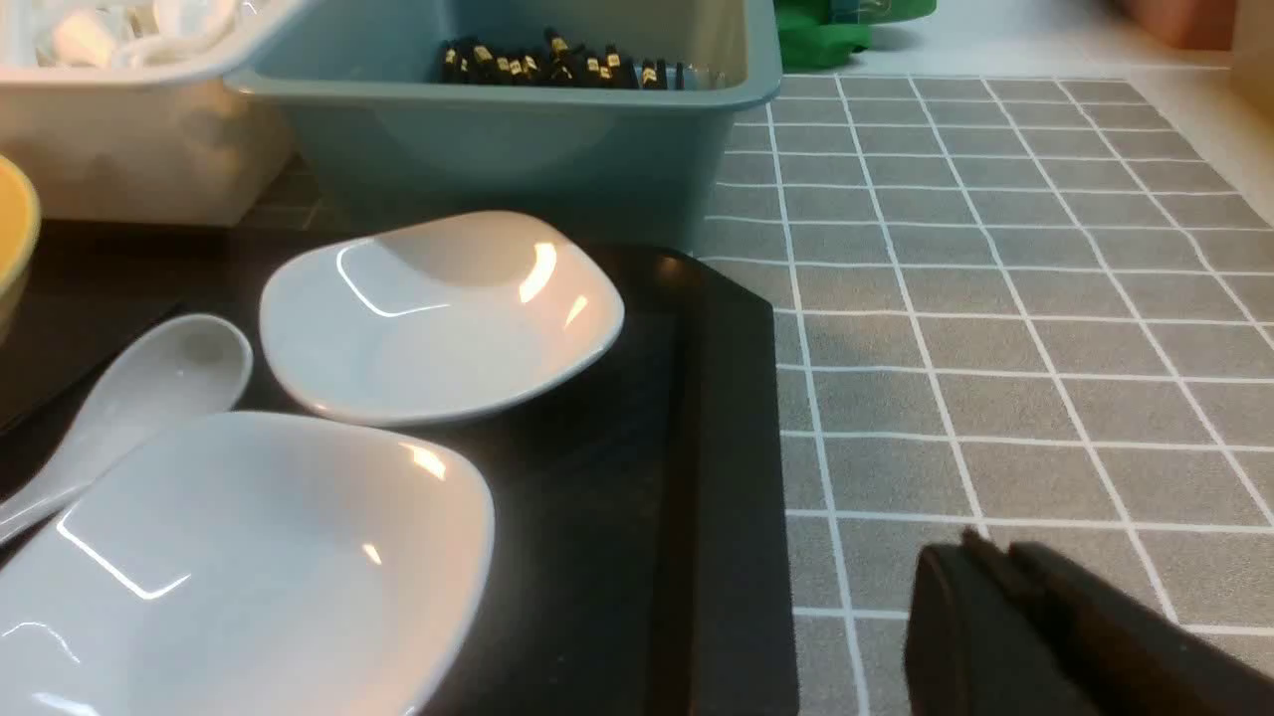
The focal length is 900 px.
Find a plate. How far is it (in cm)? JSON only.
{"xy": [431, 319], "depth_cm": 36.5}
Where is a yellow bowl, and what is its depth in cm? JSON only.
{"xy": [20, 205], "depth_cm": 28.4}
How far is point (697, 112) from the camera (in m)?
0.34
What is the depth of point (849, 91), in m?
0.57
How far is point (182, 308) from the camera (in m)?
0.38
